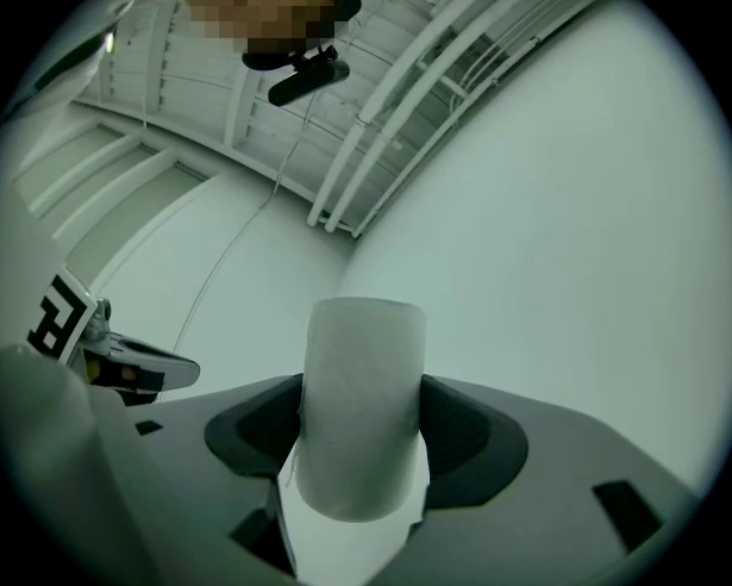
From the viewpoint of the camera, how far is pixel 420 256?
58.5 centimetres

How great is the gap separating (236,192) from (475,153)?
1835mm

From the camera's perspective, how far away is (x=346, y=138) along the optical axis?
38.38 inches

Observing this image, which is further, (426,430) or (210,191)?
(210,191)

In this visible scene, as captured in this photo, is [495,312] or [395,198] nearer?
[495,312]

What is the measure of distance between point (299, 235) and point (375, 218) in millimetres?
710

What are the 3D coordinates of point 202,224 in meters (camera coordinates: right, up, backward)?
(-1.239, 0.520, -1.031)

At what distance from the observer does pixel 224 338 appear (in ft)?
2.850

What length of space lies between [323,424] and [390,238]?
949 mm

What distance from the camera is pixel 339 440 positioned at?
0.211ft

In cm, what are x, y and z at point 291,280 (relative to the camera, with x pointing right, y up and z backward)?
(-55.5, 9.2, -126.9)

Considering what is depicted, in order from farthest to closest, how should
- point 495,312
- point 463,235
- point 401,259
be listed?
point 401,259
point 463,235
point 495,312

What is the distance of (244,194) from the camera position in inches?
52.82

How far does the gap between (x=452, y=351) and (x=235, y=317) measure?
3.809 ft

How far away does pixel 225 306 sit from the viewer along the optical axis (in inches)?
37.17

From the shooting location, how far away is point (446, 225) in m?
0.527

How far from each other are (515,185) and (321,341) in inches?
21.21

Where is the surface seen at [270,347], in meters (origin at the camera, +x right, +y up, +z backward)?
(-0.582, -0.333, -1.000)

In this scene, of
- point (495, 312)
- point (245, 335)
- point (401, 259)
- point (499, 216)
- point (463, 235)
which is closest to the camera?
point (495, 312)

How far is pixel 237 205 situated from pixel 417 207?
4.827 ft

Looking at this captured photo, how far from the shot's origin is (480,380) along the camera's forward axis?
234mm

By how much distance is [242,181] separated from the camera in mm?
1384

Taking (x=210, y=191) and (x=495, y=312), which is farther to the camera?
(x=210, y=191)
